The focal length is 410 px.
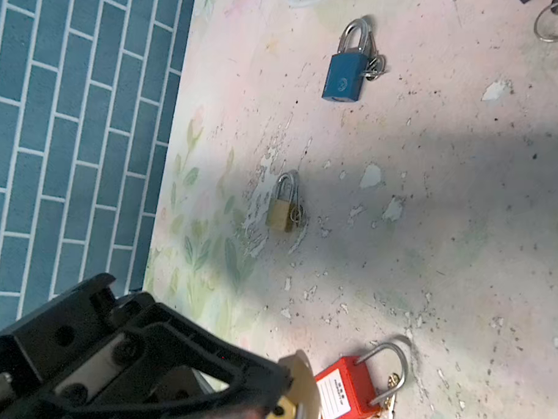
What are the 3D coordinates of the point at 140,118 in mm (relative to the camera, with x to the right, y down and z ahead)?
(-246, -148, 753)

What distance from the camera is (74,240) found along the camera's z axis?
2.357 feet

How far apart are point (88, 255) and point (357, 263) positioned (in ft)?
1.895

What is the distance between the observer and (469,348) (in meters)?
0.233

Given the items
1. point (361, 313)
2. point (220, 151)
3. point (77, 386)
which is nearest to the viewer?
point (77, 386)

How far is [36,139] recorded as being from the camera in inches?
26.35

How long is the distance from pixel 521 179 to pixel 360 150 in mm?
129

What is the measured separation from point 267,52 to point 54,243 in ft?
1.576

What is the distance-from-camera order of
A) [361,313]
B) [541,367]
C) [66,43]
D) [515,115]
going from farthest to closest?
[66,43], [361,313], [515,115], [541,367]

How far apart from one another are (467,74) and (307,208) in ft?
0.547

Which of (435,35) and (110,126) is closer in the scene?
(435,35)

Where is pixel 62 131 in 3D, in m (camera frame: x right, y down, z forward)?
(-0.351, -0.116, 0.688)

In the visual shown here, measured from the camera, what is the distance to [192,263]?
0.567 metres

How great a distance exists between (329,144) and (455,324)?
180mm

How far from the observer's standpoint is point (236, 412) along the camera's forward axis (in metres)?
0.101

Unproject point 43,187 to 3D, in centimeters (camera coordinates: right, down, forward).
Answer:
(-38.0, -3.1, 68.3)

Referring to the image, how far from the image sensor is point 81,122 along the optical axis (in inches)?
27.65

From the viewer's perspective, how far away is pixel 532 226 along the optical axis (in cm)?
21.7

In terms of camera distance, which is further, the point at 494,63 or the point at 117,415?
the point at 494,63

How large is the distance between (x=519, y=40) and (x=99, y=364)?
26.4 centimetres

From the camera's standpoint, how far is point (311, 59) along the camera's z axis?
408 millimetres

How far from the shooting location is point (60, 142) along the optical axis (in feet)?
2.259

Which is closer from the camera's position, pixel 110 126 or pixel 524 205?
pixel 524 205
